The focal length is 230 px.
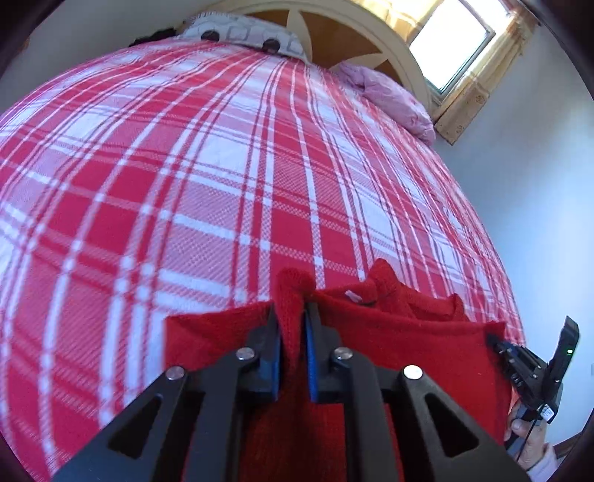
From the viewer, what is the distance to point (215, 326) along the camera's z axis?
10.7cm

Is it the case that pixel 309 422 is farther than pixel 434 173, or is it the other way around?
pixel 434 173

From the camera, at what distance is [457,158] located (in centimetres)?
146.8

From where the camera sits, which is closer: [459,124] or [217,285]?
[217,285]

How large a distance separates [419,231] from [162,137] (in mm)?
333

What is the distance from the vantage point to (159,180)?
0.466 feet

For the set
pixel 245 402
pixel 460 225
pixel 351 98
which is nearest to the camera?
pixel 245 402

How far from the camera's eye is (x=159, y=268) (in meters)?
0.113

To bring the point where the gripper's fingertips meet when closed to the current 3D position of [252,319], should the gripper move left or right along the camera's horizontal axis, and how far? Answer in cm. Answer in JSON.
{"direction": "left", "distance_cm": 2.0}

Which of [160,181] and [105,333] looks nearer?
[105,333]

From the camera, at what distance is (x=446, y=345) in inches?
6.66

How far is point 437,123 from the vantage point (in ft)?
3.898

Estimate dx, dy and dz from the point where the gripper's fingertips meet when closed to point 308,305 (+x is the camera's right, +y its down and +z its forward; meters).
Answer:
(0.010, -0.008, -0.016)

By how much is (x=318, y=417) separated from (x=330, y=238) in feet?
0.437

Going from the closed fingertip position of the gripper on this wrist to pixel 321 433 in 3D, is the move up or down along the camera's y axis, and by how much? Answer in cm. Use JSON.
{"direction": "down", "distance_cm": 6.1}

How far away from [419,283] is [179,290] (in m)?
0.229

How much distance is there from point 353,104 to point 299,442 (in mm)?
828

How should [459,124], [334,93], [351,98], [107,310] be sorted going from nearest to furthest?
[107,310]
[334,93]
[351,98]
[459,124]

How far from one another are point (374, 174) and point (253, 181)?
218 mm

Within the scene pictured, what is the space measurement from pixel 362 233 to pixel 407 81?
5.071 feet

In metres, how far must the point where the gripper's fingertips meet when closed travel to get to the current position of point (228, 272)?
0.044

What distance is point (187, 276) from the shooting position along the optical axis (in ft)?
0.390

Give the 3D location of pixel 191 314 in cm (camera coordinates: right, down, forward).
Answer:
(-5.1, 3.1, 10.7)

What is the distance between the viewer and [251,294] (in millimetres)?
131

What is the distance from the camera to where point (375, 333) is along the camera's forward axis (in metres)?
0.141

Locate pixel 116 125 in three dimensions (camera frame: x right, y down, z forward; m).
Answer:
(-0.175, -0.129, 0.150)

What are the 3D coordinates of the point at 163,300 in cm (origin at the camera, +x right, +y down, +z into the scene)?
(-6.8, 2.5, 10.6)
